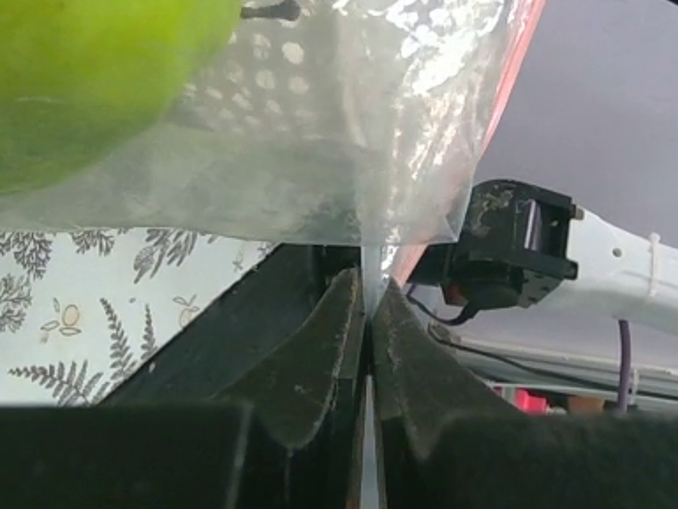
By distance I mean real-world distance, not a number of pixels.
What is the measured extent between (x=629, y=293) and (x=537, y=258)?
73mm

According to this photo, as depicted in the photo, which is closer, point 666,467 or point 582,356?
point 666,467

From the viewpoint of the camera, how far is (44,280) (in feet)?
0.72

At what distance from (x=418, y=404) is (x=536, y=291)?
407mm

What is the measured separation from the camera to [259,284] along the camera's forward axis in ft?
1.22

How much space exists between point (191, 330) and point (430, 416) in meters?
0.25

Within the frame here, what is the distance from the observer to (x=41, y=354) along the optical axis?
0.22m

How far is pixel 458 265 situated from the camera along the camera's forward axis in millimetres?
470

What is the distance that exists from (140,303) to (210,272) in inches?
2.08

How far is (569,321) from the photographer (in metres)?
0.80

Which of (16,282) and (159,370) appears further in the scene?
(159,370)

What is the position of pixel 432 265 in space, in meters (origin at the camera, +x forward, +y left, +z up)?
(0.489, -0.066, -0.007)

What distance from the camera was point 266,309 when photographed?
38.5cm

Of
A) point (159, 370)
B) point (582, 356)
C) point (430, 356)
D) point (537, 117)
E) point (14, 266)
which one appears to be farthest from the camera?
point (582, 356)

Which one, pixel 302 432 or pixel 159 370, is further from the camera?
pixel 159 370

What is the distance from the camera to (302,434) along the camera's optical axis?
0.225 ft

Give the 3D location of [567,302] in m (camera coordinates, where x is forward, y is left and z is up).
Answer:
(0.477, -0.160, -0.033)

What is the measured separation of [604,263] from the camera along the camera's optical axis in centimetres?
46.5

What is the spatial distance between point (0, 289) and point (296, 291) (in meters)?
0.23

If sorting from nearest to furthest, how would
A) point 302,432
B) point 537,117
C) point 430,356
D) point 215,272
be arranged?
point 302,432 → point 430,356 → point 215,272 → point 537,117

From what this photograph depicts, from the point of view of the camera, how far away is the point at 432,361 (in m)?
0.10

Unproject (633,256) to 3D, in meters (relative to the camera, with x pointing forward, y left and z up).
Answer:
(0.470, -0.204, -0.001)

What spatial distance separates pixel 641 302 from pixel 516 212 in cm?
10.7
